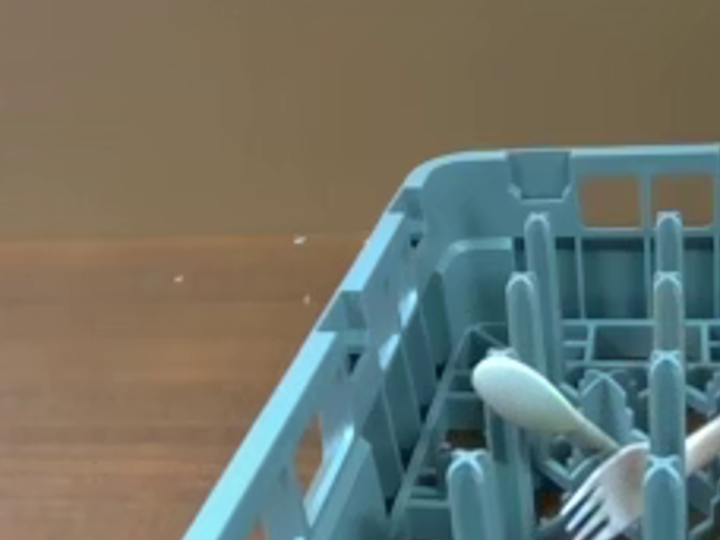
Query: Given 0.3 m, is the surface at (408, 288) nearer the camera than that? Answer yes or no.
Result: No
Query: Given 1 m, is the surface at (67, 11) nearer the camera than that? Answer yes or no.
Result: Yes
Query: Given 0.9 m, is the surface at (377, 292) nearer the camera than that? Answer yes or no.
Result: Yes
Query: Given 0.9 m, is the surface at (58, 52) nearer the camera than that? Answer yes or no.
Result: Yes
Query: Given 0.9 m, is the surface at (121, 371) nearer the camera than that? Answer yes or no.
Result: Yes
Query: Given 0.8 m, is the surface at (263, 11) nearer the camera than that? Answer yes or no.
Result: Yes
